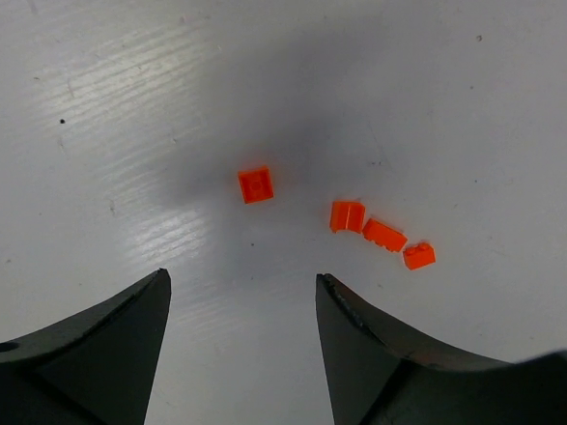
**Which direction should the small orange brick located at 377,232 be nudged, left or right, to bring it sideways toward the small orange lego located at 256,187 in the picture?**
left

**If you removed whichever of the small orange lego located at 256,187 or the small orange brick located at 377,232 is further left in the image, which would remain?**
the small orange brick

